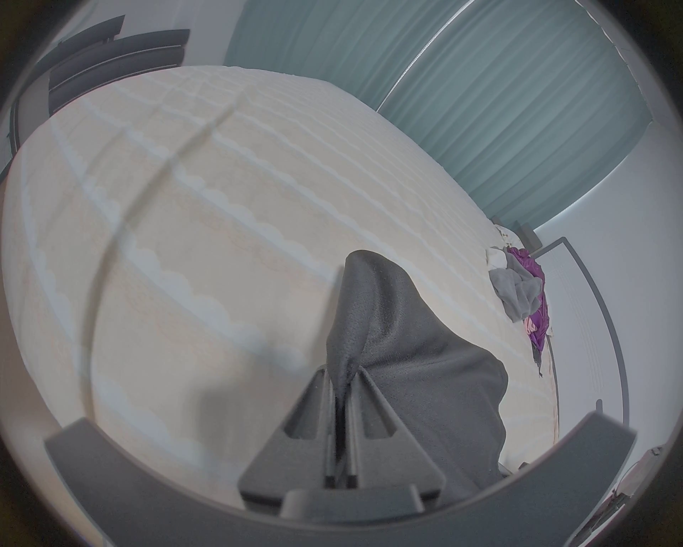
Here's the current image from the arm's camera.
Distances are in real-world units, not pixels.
How far off is the point at (307, 140) from the point at (204, 162)? A rough figure will do. Say it as you would aloud.
Answer: seventeen centimetres
camera to the point at (211, 194) distance pls
A rough figure will do. Say it as you would aloud.
Answer: thirteen centimetres
please estimate depth for the point at (204, 162)
A rough figure will do. Say it as you would aloud.
Answer: fourteen centimetres
Is the point at (307, 260) more distant from the camera than 30 centimetres? Answer yes or no.
Answer: no
Tell me whether the point at (480, 312) is closer to the camera than the point at (216, 383). Answer yes or no.
Answer: no
How far off is the point at (441, 255) from whoever took this picture? A rough figure will do. Say it as you would aloud.
Answer: twenty-nine centimetres
How far back from the lens is the point at (307, 140)? A rough figure will do. Say it as you would aloud.
Answer: twenty-five centimetres
How far apart, point to point, are the point at (480, 312) and the point at (307, 260)? A rough figure will do. Say it as you would aloud.
Answer: thirty-two centimetres
